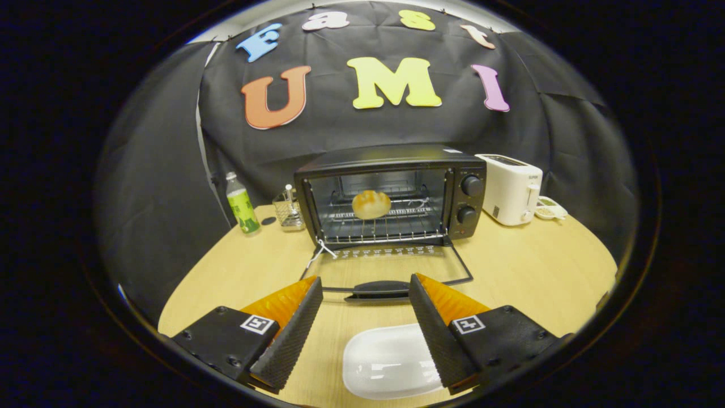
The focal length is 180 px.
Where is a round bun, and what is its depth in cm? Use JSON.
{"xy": [371, 204], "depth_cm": 34.5}
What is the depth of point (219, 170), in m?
0.598
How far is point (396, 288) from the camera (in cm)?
21.1
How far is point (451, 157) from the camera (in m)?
0.277
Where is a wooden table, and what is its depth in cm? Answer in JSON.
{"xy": [510, 266], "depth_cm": 25.1}
